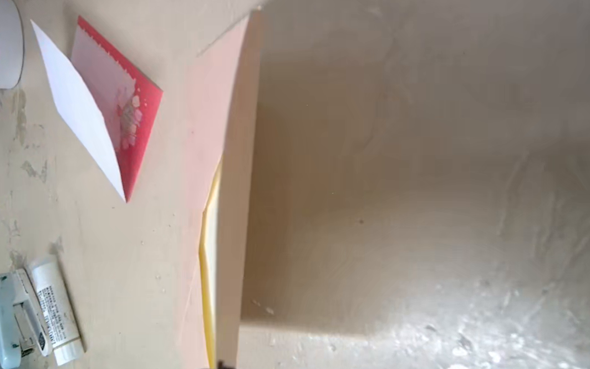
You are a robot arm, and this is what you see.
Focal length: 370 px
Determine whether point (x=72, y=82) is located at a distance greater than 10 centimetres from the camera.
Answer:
Yes
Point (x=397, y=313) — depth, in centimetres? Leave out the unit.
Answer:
16.7
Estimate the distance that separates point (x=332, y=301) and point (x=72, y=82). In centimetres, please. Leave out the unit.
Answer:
21.4
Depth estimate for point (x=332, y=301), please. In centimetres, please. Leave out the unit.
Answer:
18.2
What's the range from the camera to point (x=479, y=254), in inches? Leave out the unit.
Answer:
5.9
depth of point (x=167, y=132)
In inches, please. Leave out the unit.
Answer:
9.1
